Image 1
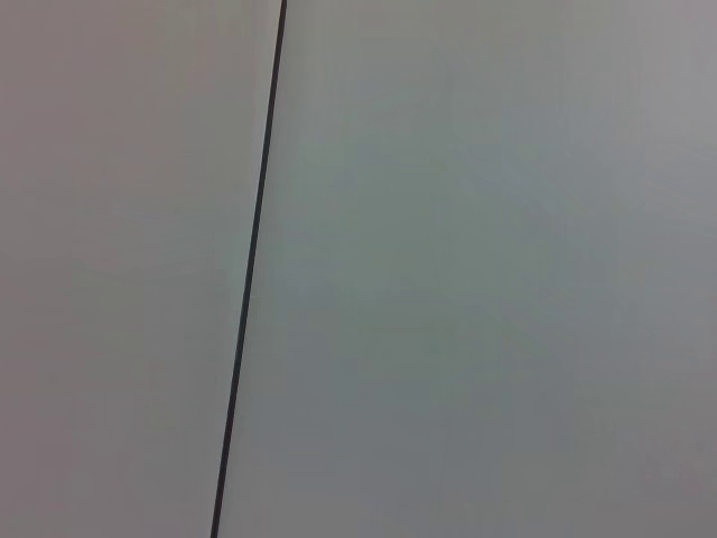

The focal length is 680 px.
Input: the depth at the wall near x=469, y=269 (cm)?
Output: Approximately 39.1 cm
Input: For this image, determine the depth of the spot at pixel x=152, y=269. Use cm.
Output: Approximately 34.4 cm
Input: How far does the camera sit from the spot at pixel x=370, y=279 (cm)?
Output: Approximately 39.7 cm
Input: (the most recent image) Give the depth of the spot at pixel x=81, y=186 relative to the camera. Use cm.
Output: Approximately 31.1 cm
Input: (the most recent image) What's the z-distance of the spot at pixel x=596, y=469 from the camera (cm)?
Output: Approximately 36.2 cm
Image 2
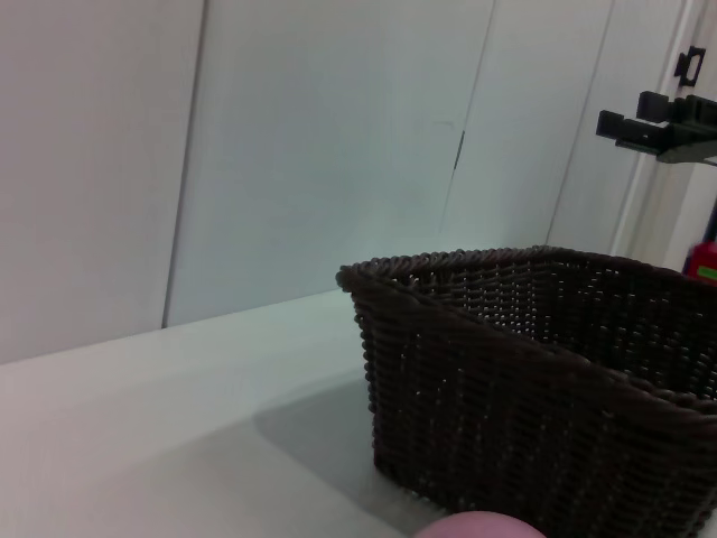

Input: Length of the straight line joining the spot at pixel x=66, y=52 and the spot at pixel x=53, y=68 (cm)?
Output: Approximately 1.2 cm
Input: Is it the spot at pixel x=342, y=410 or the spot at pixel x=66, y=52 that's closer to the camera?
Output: The spot at pixel x=66, y=52
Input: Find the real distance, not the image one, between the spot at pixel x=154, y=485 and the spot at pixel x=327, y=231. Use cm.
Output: Approximately 31.7 cm
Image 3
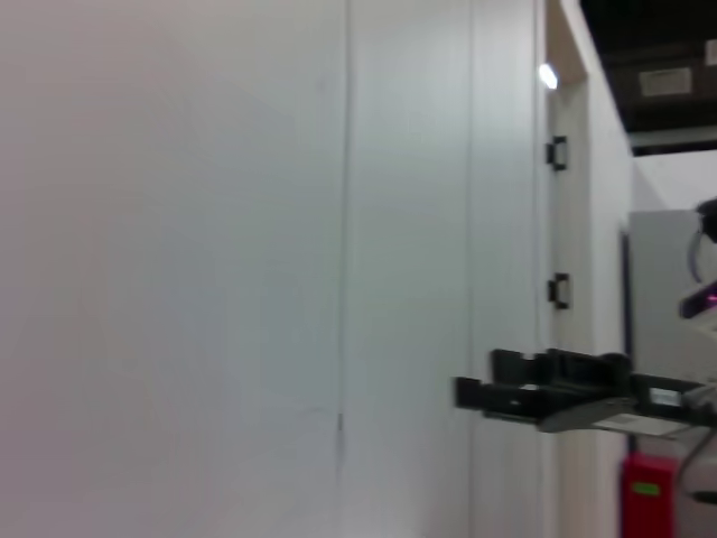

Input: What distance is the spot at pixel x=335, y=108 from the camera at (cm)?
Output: Approximately 59.6 cm
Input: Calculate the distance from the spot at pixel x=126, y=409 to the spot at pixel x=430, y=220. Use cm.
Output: Approximately 47.0 cm
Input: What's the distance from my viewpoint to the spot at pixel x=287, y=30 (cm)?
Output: Approximately 53.0 cm
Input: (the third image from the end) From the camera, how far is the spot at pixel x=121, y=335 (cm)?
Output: Approximately 32.7 cm
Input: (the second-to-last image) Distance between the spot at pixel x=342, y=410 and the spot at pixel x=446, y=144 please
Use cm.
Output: Approximately 35.9 cm
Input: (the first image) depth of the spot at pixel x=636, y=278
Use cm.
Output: Approximately 38.1 cm
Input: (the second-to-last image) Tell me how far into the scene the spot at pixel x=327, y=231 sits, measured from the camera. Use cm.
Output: Approximately 60.6 cm
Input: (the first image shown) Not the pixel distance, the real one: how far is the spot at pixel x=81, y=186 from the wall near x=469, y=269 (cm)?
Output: Approximately 21.0 cm
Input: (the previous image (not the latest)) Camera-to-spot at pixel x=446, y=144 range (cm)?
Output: Approximately 70.5 cm
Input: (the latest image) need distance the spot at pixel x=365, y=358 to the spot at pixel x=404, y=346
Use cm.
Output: Approximately 8.8 cm
